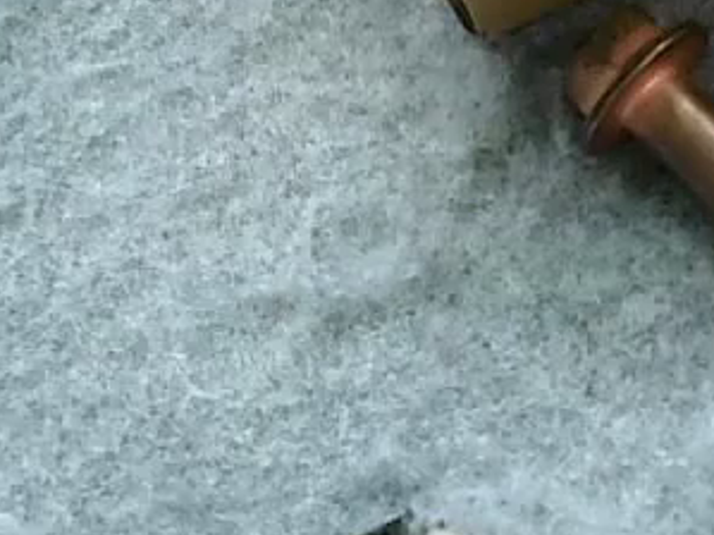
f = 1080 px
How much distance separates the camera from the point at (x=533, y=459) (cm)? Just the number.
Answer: 13.9
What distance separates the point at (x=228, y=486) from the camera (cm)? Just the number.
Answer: 15.2
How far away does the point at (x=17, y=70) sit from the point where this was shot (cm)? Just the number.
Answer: 18.2
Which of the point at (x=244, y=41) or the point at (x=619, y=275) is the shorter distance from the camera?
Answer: point at (x=619, y=275)
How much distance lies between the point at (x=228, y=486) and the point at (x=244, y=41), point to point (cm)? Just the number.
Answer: 6.7
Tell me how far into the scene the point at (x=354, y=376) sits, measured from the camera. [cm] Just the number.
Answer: 15.0
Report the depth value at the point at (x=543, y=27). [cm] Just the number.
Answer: 15.4
